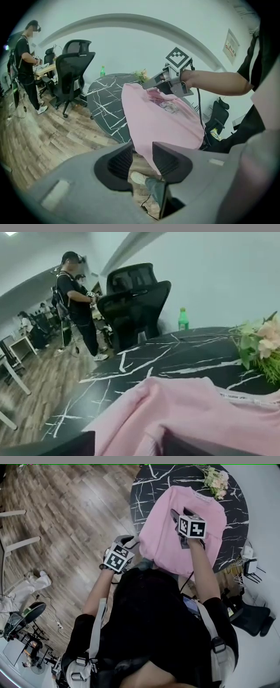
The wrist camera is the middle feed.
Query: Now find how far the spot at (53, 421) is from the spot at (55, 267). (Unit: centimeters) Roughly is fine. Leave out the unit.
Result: 407
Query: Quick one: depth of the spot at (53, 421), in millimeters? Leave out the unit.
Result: 185
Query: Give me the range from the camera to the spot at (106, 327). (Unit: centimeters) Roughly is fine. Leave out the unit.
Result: 115
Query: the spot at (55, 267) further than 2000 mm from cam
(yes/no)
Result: yes
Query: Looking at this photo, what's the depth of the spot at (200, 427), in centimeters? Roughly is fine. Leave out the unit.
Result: 14
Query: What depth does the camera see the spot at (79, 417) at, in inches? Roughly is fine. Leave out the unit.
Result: 7
